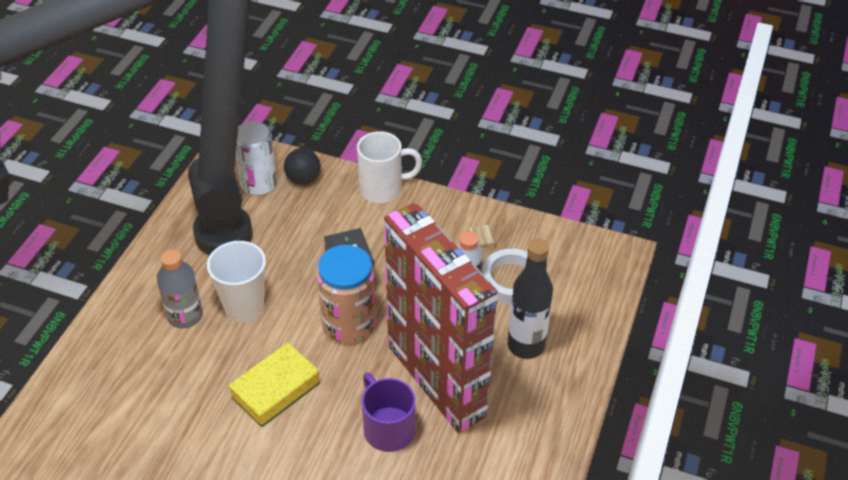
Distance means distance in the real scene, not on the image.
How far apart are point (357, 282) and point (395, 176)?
334 mm

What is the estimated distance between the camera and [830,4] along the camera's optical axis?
143.87 inches

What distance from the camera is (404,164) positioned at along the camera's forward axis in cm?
311.8

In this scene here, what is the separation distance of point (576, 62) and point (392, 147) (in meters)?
1.667

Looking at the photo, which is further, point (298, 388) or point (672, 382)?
point (298, 388)

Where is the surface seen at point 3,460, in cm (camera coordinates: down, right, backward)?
(31.8, -60.7, -156.7)

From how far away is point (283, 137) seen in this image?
3.191 meters

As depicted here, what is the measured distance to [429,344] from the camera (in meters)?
1.547

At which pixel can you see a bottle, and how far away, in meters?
(179, 291), 1.664 meters

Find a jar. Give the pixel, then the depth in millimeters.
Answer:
[346,294], 1615 millimeters

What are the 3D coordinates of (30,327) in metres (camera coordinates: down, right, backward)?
(0.218, -0.983, -2.713)

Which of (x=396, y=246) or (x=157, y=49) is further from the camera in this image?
(x=157, y=49)

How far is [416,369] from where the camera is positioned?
163.9cm

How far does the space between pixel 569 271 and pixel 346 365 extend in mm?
412

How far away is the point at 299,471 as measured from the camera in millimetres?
1559

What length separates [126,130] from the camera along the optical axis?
126.26 inches

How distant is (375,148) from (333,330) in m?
0.385

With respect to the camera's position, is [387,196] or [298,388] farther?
[387,196]

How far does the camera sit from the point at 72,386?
165.5cm
